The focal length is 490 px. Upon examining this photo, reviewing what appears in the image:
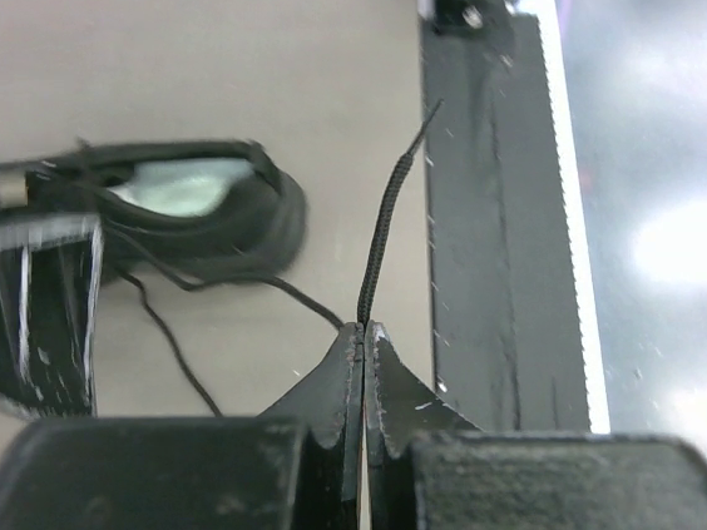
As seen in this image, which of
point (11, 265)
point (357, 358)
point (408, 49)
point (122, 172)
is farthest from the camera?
point (408, 49)

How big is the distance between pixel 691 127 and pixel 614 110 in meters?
0.071

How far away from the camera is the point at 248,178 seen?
0.287 m

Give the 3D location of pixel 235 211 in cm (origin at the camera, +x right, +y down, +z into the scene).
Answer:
(-7.2, -3.3, 29.8)

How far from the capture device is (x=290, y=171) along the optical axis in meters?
0.413

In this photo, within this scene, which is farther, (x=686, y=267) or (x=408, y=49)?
(x=408, y=49)

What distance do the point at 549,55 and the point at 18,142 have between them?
473 mm

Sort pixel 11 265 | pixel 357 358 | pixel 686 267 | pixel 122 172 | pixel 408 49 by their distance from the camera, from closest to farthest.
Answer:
pixel 357 358 → pixel 11 265 → pixel 122 172 → pixel 686 267 → pixel 408 49

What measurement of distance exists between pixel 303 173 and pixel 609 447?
0.395m

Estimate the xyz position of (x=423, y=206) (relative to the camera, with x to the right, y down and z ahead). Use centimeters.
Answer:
(5.8, -4.9, 40.7)

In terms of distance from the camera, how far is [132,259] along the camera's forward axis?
1.080 feet

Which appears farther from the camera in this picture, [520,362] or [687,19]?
[687,19]

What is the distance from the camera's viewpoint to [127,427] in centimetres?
3.4

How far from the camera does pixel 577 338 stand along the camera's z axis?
373 mm

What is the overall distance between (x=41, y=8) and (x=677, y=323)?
0.615 meters

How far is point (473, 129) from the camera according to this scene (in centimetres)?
42.6

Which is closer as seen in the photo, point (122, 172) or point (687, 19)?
point (122, 172)

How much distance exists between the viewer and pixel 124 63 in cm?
43.7

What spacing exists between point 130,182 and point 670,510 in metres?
0.333

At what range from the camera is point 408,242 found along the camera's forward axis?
398 millimetres

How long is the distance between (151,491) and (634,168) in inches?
18.82

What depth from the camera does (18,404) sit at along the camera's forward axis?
151 mm

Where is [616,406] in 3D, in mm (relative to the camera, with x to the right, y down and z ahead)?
(198, 107, 361)
